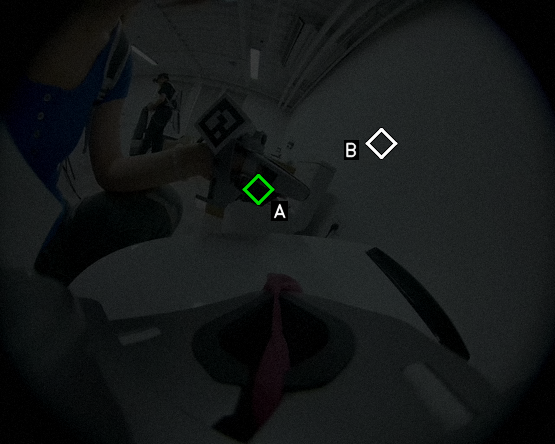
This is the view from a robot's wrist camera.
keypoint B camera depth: 0.51 m
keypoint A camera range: 0.23 m
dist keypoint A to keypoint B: 0.74 m
